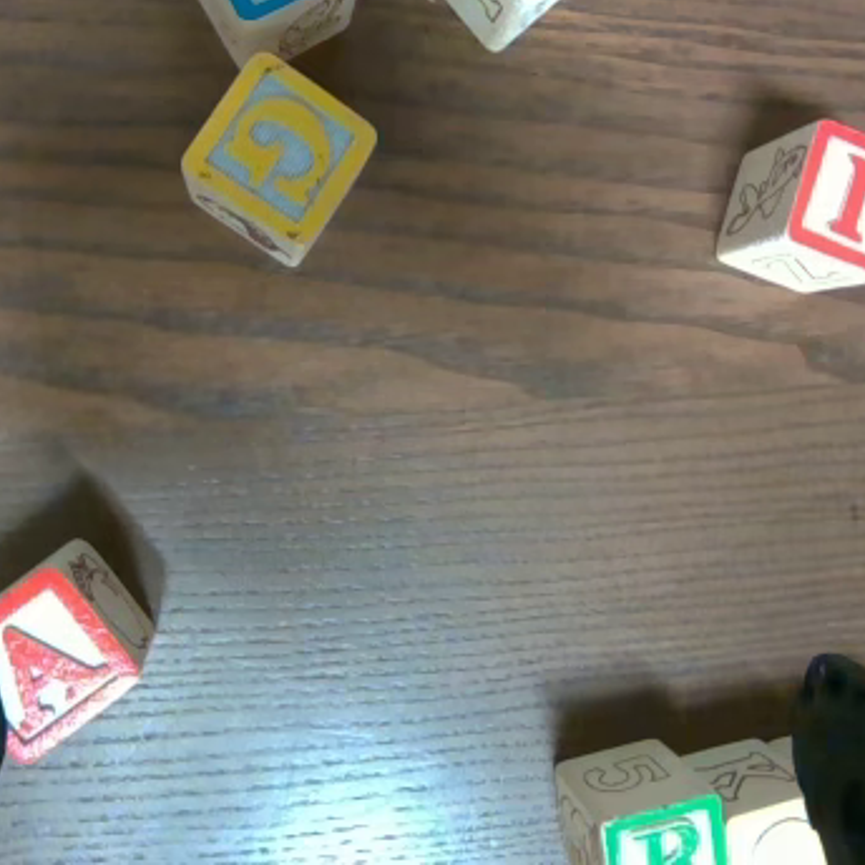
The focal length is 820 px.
Question: L/R offset to the block near 280,149 from the tips, in centimeters?
Answer: left 2.2

Question: Tell me which way, left or right, the TCP should go for the cube near 64,634.
Answer: left

Question: Forward gap along the tool axis between gripper tips and the block near 280,149, in centimeters?
Answer: 10.2

